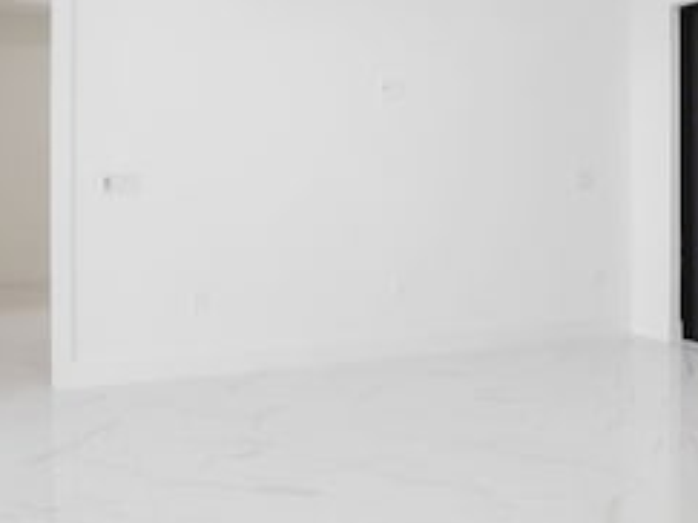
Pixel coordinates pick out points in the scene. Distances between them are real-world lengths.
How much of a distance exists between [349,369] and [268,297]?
616 millimetres

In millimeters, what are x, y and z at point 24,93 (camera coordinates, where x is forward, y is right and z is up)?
(9417, -3172, 1653)

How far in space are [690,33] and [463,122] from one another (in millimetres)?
1623

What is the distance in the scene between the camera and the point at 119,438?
4.27 metres

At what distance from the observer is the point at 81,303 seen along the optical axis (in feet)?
16.9

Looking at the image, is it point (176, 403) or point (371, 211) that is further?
point (371, 211)

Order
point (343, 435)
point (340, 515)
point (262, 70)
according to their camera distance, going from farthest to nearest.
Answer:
point (262, 70)
point (343, 435)
point (340, 515)

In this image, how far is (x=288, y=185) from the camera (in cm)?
556

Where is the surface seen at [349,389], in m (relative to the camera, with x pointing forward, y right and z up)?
(5.15, 0.00, -0.66)

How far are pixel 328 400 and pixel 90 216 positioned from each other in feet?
5.19

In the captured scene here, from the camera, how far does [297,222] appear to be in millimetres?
5603

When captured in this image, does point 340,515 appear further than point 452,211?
No

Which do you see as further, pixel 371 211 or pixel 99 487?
pixel 371 211

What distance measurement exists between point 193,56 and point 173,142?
49cm

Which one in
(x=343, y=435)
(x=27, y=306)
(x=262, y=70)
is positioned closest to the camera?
(x=343, y=435)

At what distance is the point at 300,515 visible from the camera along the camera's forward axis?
11.2ft

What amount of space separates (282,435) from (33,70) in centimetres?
639

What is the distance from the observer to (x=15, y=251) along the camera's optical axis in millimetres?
9535

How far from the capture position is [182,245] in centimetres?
533

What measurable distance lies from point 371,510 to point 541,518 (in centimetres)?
58

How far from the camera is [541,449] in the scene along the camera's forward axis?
4.12m

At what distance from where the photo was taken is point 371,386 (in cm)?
521

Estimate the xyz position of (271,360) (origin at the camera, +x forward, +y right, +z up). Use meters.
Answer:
(5.56, -0.44, -0.55)
